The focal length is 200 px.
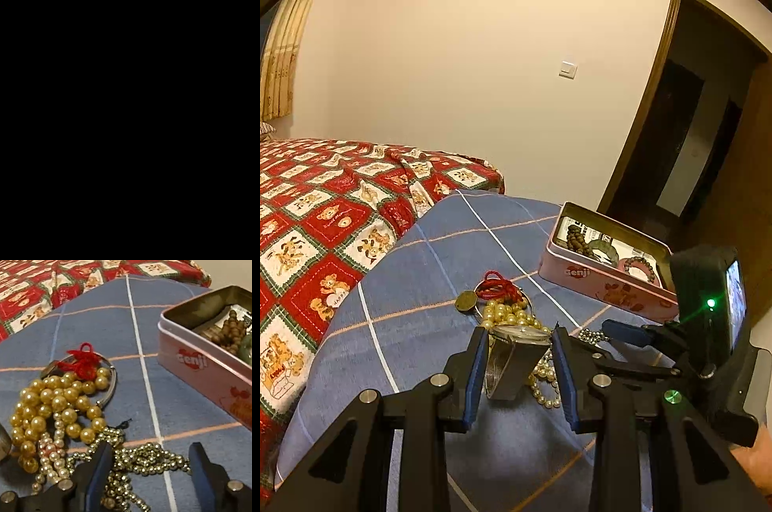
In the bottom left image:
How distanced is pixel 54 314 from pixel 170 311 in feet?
0.520

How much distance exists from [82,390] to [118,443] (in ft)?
0.172

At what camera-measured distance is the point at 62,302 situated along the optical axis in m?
0.288

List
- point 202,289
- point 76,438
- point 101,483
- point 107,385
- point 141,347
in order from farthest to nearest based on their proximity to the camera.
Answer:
point 202,289
point 141,347
point 107,385
point 76,438
point 101,483

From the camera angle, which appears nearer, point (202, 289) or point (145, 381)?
point (145, 381)

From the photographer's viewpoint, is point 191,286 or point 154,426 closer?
point 154,426

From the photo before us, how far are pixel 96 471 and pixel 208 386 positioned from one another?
10.4 centimetres

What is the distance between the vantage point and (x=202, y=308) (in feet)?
0.621

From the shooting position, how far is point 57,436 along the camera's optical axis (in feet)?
0.420

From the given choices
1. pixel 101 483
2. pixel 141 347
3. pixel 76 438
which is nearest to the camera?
pixel 101 483

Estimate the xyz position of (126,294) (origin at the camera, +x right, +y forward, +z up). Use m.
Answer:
(-0.001, 0.263, 0.130)

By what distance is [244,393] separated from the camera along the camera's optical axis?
117 mm

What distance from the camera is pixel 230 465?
11.3 centimetres

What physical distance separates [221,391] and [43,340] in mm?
187

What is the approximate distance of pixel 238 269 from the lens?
0.972 metres

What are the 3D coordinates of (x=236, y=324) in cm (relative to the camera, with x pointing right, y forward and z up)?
(10.9, 17.4, 6.4)

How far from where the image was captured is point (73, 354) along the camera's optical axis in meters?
0.170

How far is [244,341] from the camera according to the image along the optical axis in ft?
0.555

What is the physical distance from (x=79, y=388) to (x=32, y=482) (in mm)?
78

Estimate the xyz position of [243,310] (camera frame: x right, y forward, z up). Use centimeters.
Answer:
(15.0, 21.6, 10.1)

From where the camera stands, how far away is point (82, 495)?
2.76 inches

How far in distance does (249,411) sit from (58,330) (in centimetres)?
20.8

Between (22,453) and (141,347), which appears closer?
(22,453)
